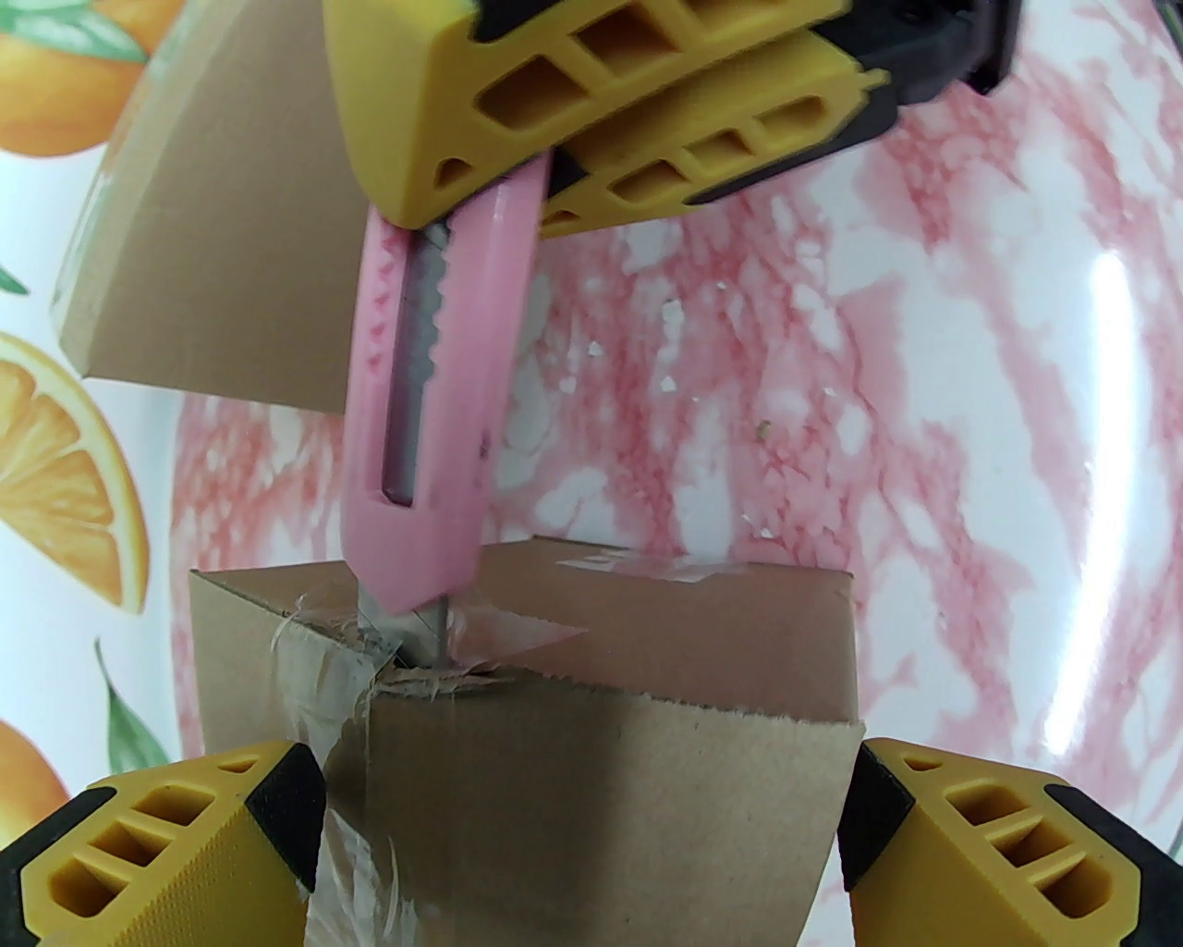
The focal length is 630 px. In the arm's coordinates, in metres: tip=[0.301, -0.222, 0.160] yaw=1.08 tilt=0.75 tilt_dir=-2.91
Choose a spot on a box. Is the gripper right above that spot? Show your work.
Box: pixel (591, 795)
Going straight down, the gripper lands at: (543, 764)
Offset right in the picture ≈ 0.012 m
Offset up in the picture ≈ -0.001 m
Picture right, in the arm's axes = (cos(yaw), sin(yaw)) = (cos(1.08), sin(1.08)) = (0.471, 0.882)
Picture up, in the arm's axes = (-sin(yaw), cos(yaw)) = (-0.882, 0.471)
Move = offset right × picture right + offset up × picture up = 0.012 × (0.471, 0.882) + (-0.001) × (-0.882, 0.471) = (0.007, 0.010) m
New position = tip + move = (0.301, -0.222) + (0.007, 0.010) = (0.308, -0.212) m
Length of the move = √(0.007² + 0.010²) = 0.012 m
Lined up (within 0.02 m)? 0.012 < 0.02, so yes
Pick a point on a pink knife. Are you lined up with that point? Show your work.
Pink knife: pixel (481, 370)
Going straight down, the gripper lands at: (543, 764)
Offset right in the picture ≈ 0.005 m, ignoring height (the point only appears left of the landing spot because of the viewpoint)
Offset up in the picture ≈ 0.057 m
Picture right, in the arm's axes = (cos(yaw), sin(yaw)) = (cos(1.08), sin(1.08)) = (0.471, 0.882)
Picture up, in the arm's axes = (-sin(yaw), cos(yaw)) = (-0.882, 0.471)
Move = offset right × picture right + offset up × picture up = 0.005 × (0.471, 0.882) + 0.057 × (-0.882, 0.471) = (-0.048, 0.031) m
New position = tip + move = (0.301, -0.222) + (-0.048, 0.031) = (0.253, -0.191) m
Length of the move = √((-0.048)² + 0.031²) = 0.057 m
Lined up (within 0.02 m)? 0.057 ≥ 0.02, so no
